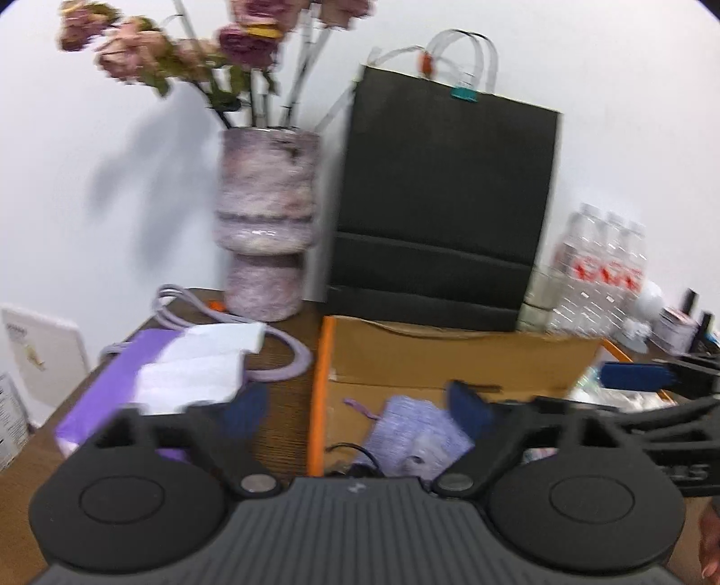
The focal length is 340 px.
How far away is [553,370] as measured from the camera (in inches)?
13.25

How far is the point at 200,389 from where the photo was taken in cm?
18.0

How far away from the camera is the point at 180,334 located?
0.769ft

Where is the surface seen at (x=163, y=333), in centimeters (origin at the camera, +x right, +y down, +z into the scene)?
(-15.7, 2.5, 23.8)

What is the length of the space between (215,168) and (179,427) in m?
0.48

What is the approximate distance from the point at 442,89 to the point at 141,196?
1.640 ft

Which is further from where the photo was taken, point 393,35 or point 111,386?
point 393,35

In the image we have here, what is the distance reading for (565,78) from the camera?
1.230 feet

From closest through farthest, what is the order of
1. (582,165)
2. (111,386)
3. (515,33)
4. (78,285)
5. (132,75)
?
1. (111,386)
2. (132,75)
3. (515,33)
4. (582,165)
5. (78,285)

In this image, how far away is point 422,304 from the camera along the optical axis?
1.343ft

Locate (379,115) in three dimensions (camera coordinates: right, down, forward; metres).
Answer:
(0.024, -0.209, 0.334)

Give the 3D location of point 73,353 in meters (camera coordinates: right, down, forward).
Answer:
(-0.702, 0.124, 0.602)

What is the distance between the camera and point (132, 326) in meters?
0.57

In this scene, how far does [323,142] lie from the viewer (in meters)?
0.43

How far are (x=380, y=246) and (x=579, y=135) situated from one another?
1.311ft

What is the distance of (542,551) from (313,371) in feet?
1.05

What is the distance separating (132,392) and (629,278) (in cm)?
68.5

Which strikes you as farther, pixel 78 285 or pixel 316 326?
pixel 78 285

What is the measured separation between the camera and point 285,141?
333mm

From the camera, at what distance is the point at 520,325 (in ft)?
1.59

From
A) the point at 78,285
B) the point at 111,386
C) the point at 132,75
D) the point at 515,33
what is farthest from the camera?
the point at 78,285

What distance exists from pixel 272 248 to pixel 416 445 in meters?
0.26

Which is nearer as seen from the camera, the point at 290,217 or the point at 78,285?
the point at 290,217
